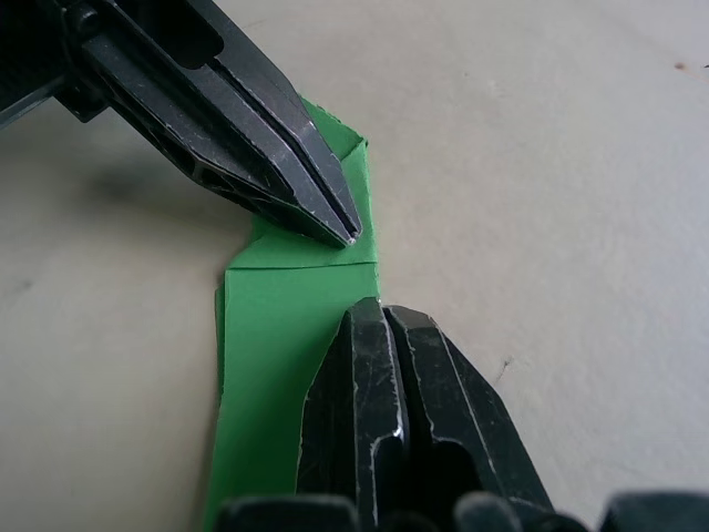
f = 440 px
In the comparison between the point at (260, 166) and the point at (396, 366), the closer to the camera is the point at (396, 366).
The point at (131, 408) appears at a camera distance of 93 mm.
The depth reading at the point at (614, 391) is 95 mm.
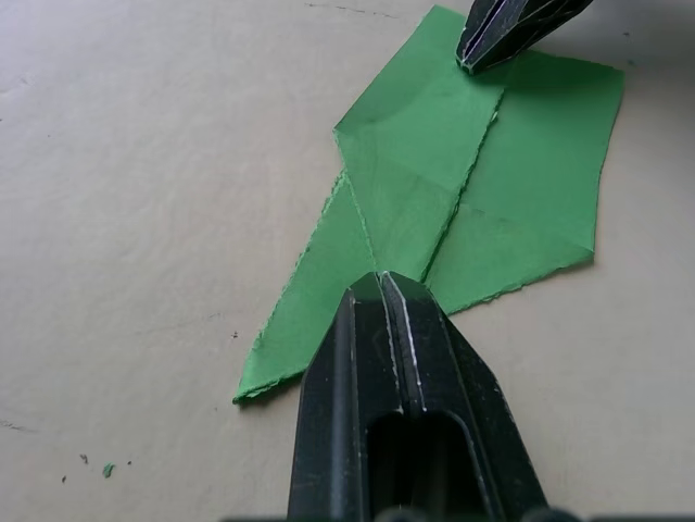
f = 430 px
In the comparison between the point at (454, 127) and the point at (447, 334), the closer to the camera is the point at (447, 334).
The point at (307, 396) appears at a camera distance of 64 mm.
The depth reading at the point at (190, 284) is 104 mm.
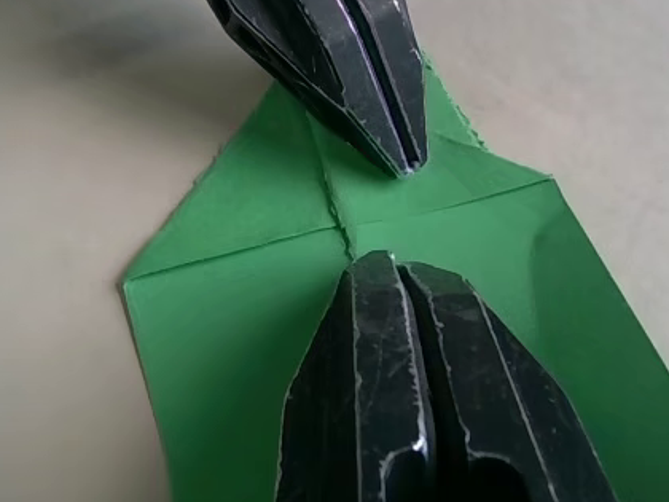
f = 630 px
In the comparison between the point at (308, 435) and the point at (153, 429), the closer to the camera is the point at (308, 435).
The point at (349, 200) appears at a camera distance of 115 mm.
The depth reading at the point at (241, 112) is 123 mm.
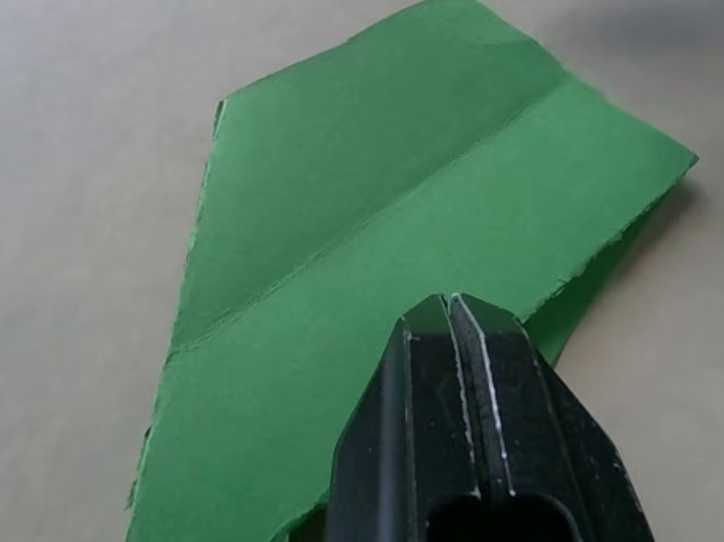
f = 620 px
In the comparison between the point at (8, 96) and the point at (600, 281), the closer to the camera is the point at (600, 281).
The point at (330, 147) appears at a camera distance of 127 mm.
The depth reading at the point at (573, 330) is 110 mm.
